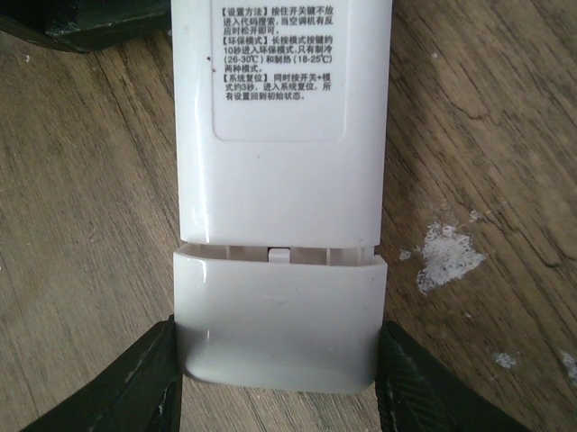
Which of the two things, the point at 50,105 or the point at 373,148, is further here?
the point at 50,105

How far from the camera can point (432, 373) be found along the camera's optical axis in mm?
65

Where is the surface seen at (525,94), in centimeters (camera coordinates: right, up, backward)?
(6.5, 3.3, -9.5)

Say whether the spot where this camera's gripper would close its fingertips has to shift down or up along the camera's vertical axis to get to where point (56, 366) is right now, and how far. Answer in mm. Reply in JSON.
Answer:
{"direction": "down", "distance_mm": 29}

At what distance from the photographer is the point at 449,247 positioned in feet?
0.332

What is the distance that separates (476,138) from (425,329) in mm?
57

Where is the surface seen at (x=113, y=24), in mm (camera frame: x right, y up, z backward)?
(-50, 55, -100)

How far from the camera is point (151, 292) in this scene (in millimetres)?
132

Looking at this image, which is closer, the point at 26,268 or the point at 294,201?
the point at 294,201

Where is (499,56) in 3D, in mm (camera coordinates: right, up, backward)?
(59, 45, -97)

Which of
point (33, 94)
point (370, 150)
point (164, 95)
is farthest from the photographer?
point (33, 94)

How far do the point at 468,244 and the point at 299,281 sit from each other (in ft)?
0.169

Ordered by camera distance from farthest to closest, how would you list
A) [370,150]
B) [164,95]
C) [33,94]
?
1. [33,94]
2. [164,95]
3. [370,150]

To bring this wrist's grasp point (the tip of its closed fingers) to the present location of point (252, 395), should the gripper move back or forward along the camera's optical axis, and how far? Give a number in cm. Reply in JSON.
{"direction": "forward", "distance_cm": 2.4}

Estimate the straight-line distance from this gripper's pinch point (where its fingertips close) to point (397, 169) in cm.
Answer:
5.9

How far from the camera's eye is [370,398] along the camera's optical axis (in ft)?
0.354

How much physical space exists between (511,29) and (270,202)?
83 mm

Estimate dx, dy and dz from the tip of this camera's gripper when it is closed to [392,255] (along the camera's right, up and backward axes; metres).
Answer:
(0.030, 0.023, -0.011)

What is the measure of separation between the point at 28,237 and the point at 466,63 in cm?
18.0

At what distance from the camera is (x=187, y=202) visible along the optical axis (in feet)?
0.293

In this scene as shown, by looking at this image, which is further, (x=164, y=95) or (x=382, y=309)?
(x=164, y=95)

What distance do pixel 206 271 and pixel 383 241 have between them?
0.176ft

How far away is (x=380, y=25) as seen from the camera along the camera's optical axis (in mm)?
80

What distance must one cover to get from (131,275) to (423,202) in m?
0.108

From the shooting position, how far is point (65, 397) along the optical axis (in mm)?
145

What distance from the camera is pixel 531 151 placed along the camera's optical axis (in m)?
0.095

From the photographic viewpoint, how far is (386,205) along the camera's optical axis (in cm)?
10.6
